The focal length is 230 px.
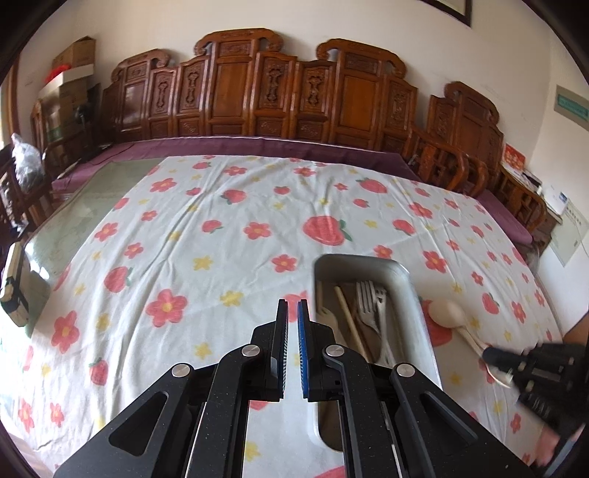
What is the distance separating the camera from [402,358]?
225 millimetres

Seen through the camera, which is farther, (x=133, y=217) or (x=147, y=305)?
(x=133, y=217)

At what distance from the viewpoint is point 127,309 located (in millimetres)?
229

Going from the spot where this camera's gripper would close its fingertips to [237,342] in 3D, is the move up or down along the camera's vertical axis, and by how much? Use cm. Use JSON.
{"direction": "down", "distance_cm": 6.6}

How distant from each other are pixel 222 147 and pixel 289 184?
0.649 m

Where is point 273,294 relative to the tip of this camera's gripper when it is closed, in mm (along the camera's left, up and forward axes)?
(26, -20, 149)

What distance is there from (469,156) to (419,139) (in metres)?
0.329

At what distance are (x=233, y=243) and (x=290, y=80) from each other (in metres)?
1.099

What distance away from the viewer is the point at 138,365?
18.2 cm

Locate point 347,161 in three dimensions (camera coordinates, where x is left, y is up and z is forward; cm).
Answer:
(-24.0, 39.8, 94.2)

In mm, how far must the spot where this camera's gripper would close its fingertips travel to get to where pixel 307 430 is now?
141

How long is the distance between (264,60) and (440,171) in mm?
1062

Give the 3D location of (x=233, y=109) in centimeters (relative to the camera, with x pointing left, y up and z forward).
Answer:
(33.8, 78.2, 104.8)

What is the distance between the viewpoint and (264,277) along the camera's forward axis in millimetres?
298

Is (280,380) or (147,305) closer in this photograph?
(280,380)

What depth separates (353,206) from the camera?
1.484 feet

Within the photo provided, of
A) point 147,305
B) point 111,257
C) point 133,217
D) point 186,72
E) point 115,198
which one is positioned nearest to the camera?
point 147,305

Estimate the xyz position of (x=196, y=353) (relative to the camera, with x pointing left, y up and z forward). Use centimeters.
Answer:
(10.5, -11.1, 21.0)

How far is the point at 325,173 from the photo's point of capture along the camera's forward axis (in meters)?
0.553

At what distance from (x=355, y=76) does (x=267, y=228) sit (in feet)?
3.714

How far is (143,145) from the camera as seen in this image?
3.314 feet

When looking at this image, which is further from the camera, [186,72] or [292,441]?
[186,72]

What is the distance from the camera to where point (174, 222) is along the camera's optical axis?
36.1 centimetres

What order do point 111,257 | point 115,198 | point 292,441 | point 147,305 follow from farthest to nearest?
point 115,198, point 111,257, point 147,305, point 292,441

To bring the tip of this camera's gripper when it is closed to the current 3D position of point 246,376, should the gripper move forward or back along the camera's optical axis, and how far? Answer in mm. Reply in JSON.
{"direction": "back", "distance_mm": 61}

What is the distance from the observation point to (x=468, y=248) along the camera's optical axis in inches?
15.81

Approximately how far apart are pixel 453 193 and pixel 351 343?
686 mm
